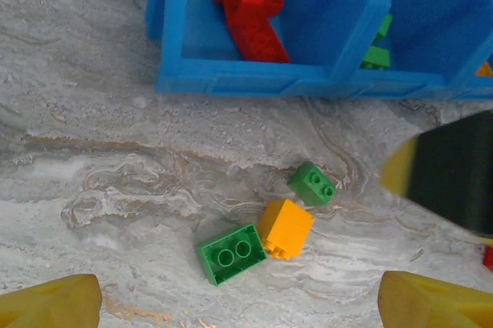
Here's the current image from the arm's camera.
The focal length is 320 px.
To get the orange block at <285, 224> sliding toward the smaller green brick at <379, 57>, which side of it do I hit, right or left, camera view?
Left
In the camera image, the smaller green brick at <379, 57> is present on which side of the orange block at <285, 224>: left or right?
Right
If this image were a map with north pointing up, which of the orange block at <285, 224> or the smaller green brick at <379, 57> would lie further north?
The smaller green brick
